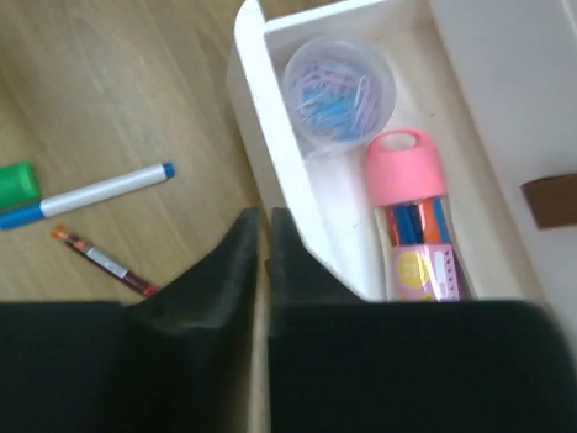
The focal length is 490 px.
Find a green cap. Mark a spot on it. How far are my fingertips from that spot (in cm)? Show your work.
Where the fingertips would meet: at (264, 219), depth ≈ 14.9 cm
Green cap: at (5, 186), depth ≈ 32.5 cm
Ahead = object depth − fingertip depth = 32.5 − 14.9 = 17.6 cm
Right of the fingertips ≈ -18.3 cm
Down from the fingertips ≈ 0.1 cm
Distance = √(ahead² + right² + down²) = √(17.6² + (-18.3)² + 0.1²) = 25.4 cm
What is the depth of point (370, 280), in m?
0.295
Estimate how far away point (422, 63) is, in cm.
28.0
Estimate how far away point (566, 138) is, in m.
0.189
